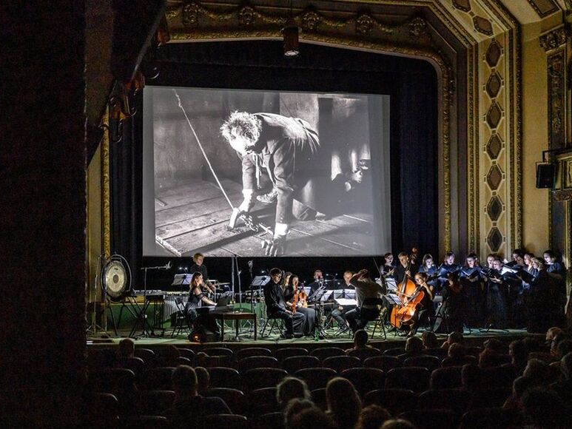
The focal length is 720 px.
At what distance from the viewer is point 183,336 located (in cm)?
1227

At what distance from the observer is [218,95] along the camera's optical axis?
51.3ft

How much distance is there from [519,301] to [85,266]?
12589 mm

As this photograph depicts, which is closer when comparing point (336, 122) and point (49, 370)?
point (49, 370)

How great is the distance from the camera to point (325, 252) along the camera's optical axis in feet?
52.3

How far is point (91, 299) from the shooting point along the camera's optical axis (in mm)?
14190

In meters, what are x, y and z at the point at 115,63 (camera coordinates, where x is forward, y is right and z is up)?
(3.44, -0.82, 0.72)

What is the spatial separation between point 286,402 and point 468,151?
499 inches

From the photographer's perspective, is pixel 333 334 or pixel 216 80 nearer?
pixel 333 334

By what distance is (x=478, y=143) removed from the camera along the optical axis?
15371 millimetres

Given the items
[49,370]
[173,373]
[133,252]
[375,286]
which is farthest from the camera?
[133,252]

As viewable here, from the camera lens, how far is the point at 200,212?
15.5 m

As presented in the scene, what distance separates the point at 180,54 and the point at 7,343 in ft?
45.5

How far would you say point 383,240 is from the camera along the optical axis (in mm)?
16372

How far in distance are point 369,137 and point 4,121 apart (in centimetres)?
1511

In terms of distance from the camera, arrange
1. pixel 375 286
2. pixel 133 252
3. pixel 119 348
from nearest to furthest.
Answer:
1. pixel 119 348
2. pixel 375 286
3. pixel 133 252

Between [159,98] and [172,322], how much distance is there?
5050mm

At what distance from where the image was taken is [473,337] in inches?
461

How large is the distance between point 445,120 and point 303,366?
1072 cm

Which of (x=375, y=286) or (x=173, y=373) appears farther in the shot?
(x=375, y=286)

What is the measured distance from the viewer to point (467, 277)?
1345 cm

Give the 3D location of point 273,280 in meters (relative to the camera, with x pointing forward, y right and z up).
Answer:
(11.98, -0.21, -1.10)

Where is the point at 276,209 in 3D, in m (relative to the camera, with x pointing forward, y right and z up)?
(15.74, -0.21, 0.11)
